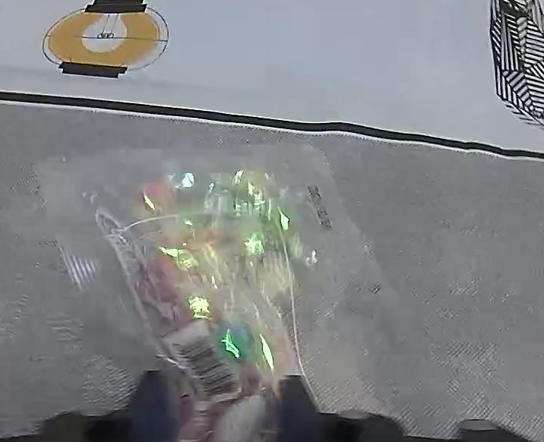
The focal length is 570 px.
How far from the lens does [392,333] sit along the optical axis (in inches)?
7.02

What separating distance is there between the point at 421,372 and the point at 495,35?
0.21m

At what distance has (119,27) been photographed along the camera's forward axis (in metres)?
0.28

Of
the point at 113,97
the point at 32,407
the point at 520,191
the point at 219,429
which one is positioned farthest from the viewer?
the point at 113,97

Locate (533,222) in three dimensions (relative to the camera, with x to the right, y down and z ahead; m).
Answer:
(0.112, -0.001, 0.225)

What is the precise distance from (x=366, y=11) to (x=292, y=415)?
24.6 centimetres

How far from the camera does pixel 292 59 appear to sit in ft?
0.92

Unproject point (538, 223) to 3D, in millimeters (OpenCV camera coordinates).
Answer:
(113, -1, 224)

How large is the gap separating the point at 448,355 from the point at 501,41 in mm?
201

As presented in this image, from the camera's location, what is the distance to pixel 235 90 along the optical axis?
0.889ft

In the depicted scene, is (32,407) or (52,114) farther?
(52,114)

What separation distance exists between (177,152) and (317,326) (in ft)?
0.35

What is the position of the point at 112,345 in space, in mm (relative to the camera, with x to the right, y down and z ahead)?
(-47, 36, 159)

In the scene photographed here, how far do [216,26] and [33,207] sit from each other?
138mm

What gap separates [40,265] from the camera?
19.0cm

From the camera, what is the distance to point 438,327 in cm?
18.1

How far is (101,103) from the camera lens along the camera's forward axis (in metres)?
0.26

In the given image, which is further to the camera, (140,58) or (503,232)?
(140,58)

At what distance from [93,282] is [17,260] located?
4.1 centimetres

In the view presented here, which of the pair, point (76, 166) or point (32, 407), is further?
point (76, 166)

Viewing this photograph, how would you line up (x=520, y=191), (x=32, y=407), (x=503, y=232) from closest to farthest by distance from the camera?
(x=32, y=407), (x=503, y=232), (x=520, y=191)

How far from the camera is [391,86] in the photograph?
28.0 centimetres

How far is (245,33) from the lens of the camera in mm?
286
